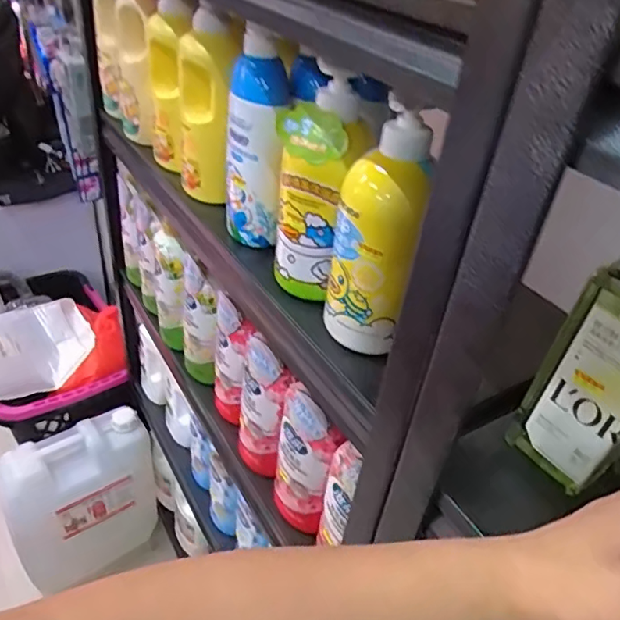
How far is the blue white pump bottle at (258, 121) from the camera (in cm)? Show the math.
Edges: (268, 29), (245, 246)
Actual span ~ 23.9 cm
Span in pixels = sqrt((268 - 245)**2 + (246 - 29)**2) = 218 px
Focal length ~ 550 px
Depth = focal length * actual span / span in pixels = 550 * 23.9 / 218 = 60.3 cm
